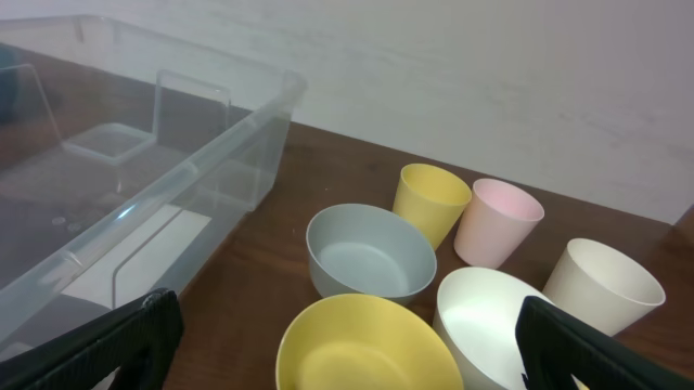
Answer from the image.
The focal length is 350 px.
Is the yellow bowl at (358,345) sitting left or right of the fingertips?
=> right
How much more forward travel do the fingers need to be level with the pale grey bowl at (372,259) in metres?
=> 0.23 metres
Robot, is the yellow cup at (427,179) under 0.7 metres from your finger tips? Answer yes or no.
=> yes
Distance between end-effector fingertips and the pink cup at (502,216) in metres?
=> 0.29 metres
I need to center on the pale grey bowl at (372,259). Shift left or right?
=> right
